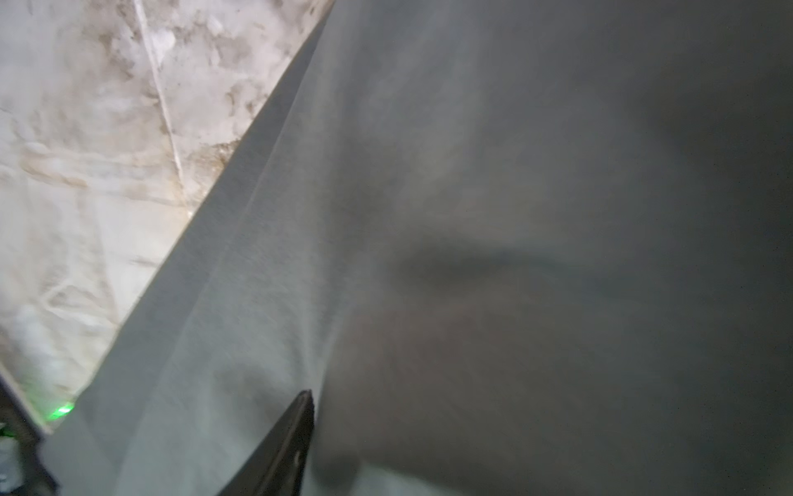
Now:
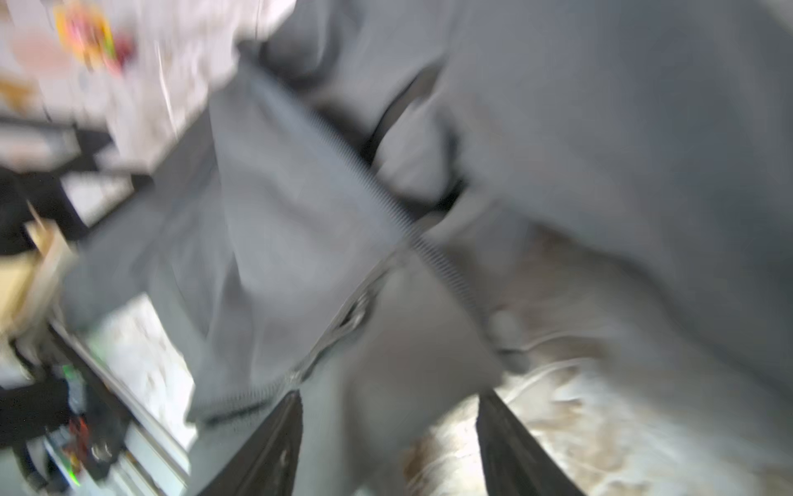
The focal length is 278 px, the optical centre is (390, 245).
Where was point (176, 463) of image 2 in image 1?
out of view
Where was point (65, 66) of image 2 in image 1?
out of view
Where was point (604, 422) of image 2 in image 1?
out of view
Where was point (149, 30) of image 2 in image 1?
out of view
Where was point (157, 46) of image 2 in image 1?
out of view
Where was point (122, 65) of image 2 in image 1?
out of view
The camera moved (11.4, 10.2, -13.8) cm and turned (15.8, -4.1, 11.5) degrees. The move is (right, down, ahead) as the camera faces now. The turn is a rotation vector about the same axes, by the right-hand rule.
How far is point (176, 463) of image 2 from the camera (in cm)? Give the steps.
In image 1: out of view, so can't triangulate
Estimated depth ≈ 26.2 cm
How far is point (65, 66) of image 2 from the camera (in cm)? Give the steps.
In image 1: out of view, so can't triangulate
Estimated depth ≈ 44.8 cm
